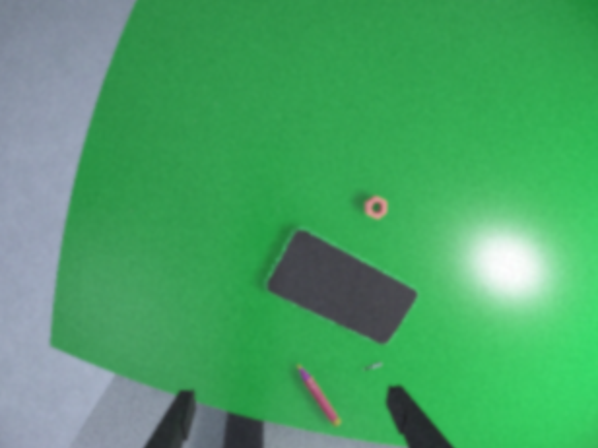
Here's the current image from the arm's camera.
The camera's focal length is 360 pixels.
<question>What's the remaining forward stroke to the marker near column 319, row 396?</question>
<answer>about 20 cm</answer>
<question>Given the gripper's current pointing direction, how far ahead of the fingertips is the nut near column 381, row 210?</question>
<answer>about 20 cm</answer>
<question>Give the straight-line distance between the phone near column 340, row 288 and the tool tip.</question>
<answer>about 21 cm</answer>
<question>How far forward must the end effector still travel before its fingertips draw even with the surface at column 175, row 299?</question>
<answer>about 21 cm</answer>
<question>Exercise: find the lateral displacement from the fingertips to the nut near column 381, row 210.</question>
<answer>right: 10 cm</answer>
